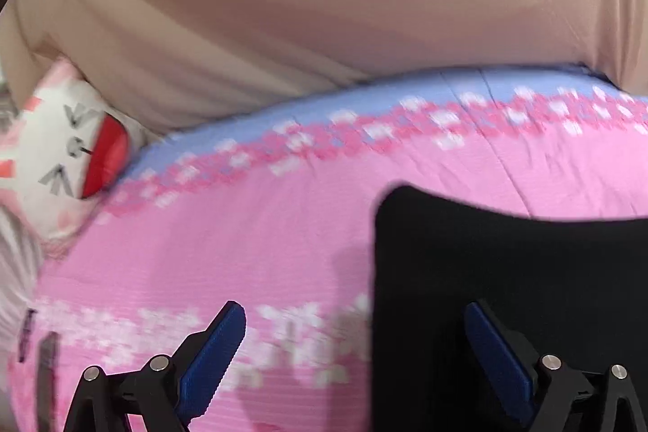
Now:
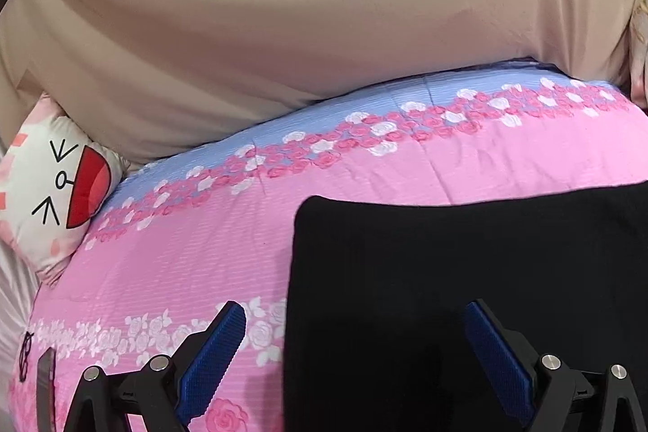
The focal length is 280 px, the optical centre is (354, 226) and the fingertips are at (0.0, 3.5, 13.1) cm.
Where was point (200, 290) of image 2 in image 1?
[236, 284]
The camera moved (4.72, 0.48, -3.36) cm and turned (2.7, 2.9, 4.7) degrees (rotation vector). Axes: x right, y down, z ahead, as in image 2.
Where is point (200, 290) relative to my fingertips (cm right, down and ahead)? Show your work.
Match in image 1: (236, 284)
Lens distortion: too large to triangulate
Estimated depth ≈ 23.8 cm
Right of the camera ≈ -15.0 cm
Down from the camera ≈ 6.2 cm
From the fingertips = (right, down, depth) - fingertips = (-15.0, 6.2, 23.8) - (0.0, 3.5, 13.1) = (-15.0, 2.7, 10.7) cm
Between the fingers? no
